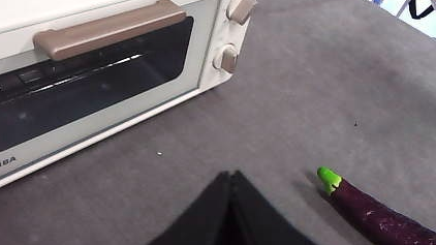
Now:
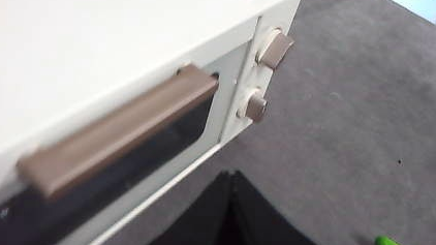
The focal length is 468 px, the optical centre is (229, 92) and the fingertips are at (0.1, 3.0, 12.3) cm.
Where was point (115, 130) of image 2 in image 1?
[105, 27]
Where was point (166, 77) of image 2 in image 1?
[148, 4]
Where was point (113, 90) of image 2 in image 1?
[106, 1]
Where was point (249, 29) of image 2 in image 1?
out of view
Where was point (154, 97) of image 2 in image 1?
[136, 14]
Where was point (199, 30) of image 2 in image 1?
out of view
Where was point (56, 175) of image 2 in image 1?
[60, 44]
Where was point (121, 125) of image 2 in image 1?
[110, 25]
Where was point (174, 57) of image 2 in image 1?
out of view
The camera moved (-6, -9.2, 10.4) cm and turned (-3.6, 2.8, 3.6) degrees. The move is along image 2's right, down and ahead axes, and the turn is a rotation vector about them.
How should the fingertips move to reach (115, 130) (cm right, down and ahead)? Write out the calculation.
Match in image 1: (105, 27)
Lens distortion: small
With the camera's turn undone = (105, 27) rotated by (3.6, -2.8, -3.6) degrees = (74, 4)
Shift in y = 4 - 130 = -126 px
Pixels from centre = 4 - 92 = -88 px
Depth = (focal length * move down - pixels from centre * move ahead) / shift = (468 * (-9.2) - (-88) * 10.4) / (-126) = (-4305.6 - (-915.2)) / (-126) = -3390.4 / (-126) = 26.9 cm
Right of the camera = (x - centre x) * depth / focal length = (115 - 229) * 26.9 / 468 = -6.6 cm
Down from the camera = (y - centre y) * depth / focal length = (130 - 92) * 26.9 / 468 = 2.2 cm
From the fingertips = (right, down, depth) - fingertips = (-6.6, 2.2, 26.9) - (0.1, 3.0, 12.3) = (-6.7, -0.8, 14.6) cm
If I closed now, would that point be between the fingertips? no
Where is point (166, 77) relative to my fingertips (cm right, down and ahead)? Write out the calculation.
Match in image 1: (148, 4)
Lens distortion: small
With the camera's turn undone = (148, 4) rotated by (3.6, -2.8, -3.6) degrees = (116, -22)
Shift in y = -22 - 77 = -99 px
Pixels from centre = -22 - 92 = -114 px
Depth = (focal length * move down - pixels from centre * move ahead) / shift = (468 * (-9.2) - (-114) * 10.4) / (-99) = (-4305.6 - (-1185.6)) / (-99) = -3120 / (-99) = 31.5 cm
Right of the camera = (x - centre x) * depth / focal length = (166 - 229) * 31.5 / 468 = -4.2 cm
Down from the camera = (y - centre y) * depth / focal length = (77 - 92) * 31.5 / 468 = -1.0 cm
From the fingertips = (right, down, depth) - fingertips = (-4.2, -1.0, 31.5) - (0.1, 3.0, 12.3) = (-4.3, -4.0, 19.2) cm
If I closed now, would that point be between the fingertips? no
